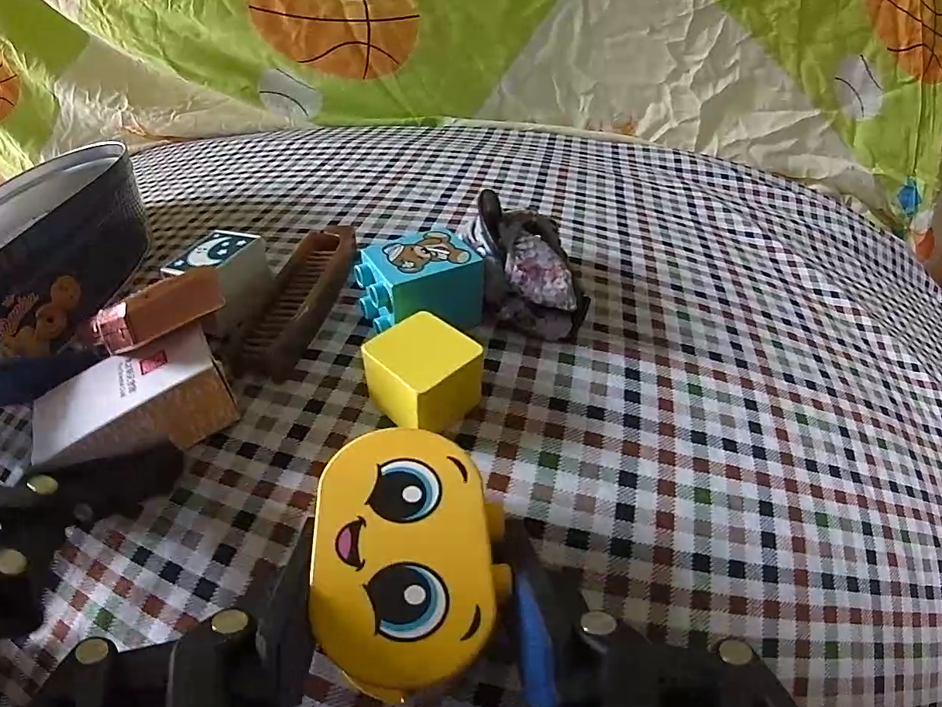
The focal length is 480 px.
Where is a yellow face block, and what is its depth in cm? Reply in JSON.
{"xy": [401, 565], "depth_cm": 9.3}
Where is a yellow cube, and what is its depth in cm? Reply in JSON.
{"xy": [422, 369], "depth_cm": 14.2}
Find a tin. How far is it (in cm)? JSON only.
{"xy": [10, 286], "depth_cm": 16.1}
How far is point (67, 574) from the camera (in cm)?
12.1
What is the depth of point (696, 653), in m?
0.07
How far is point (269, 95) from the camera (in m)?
0.39
